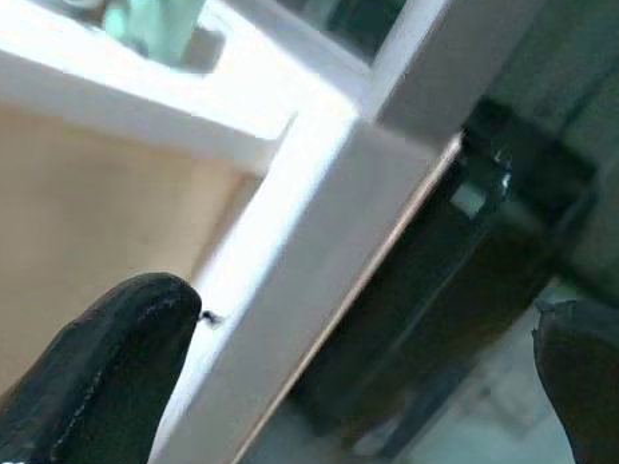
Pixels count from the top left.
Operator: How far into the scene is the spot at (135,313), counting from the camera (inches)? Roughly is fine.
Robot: Around 3in.
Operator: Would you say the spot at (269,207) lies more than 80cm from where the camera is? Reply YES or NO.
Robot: NO
